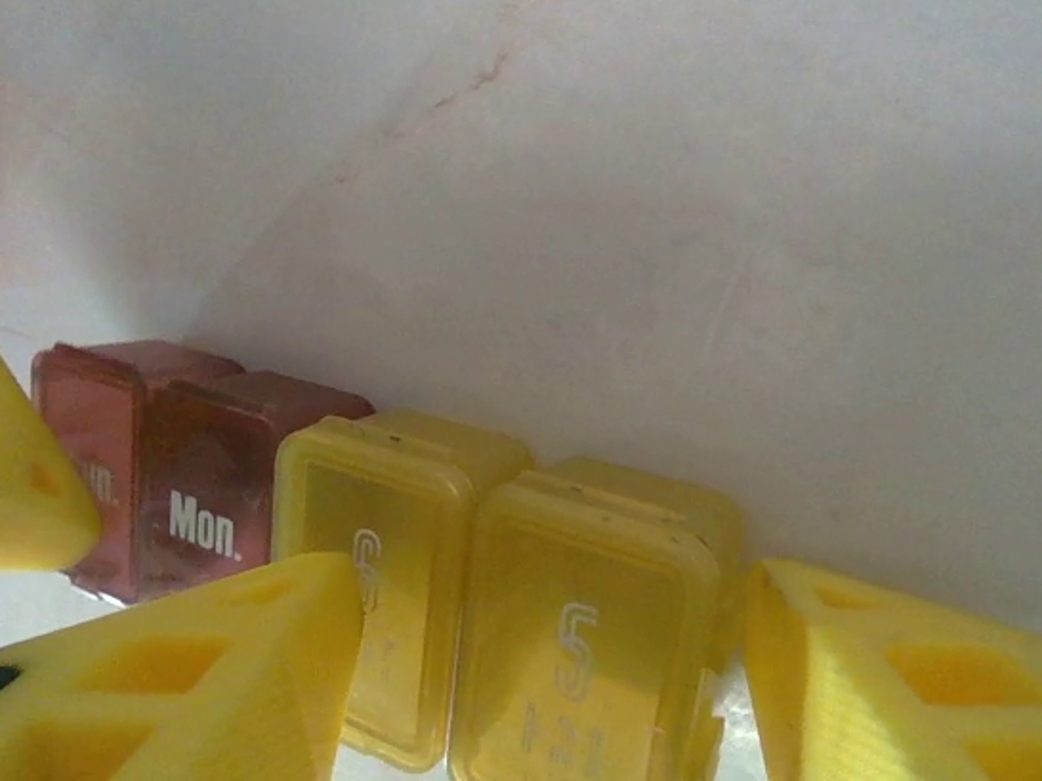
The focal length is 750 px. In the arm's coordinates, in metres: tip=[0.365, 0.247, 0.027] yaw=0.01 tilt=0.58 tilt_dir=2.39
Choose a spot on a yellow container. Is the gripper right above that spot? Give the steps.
Yellow container: pixel (584, 648)
Where the gripper would land: (552, 590)
Error right in the image ≈ 0.008 m
Error up in the image ≈ -0.001 m
Image right, in the arm's axes = (cos(yaw), sin(yaw)) = (cos(0.01), sin(0.01)) = (1.000, 0.010)
Image up, in the arm's axes = (-sin(yaw), cos(yaw)) = (-0.010, 1.000)
Move = error right · image right + error up · image up = 0.008 · (1.000, 0.010) + (-0.001) · (-0.010, 1.000) = (0.008, -0.001) m
Target = tip + move = (0.365, 0.247) + (0.008, -0.001) = (0.373, 0.246) m
Distance to move = √(0.008² + (-0.001)²) = 0.008 m
Lined up (within 0.02 m)? 0.008 < 0.02, so yes
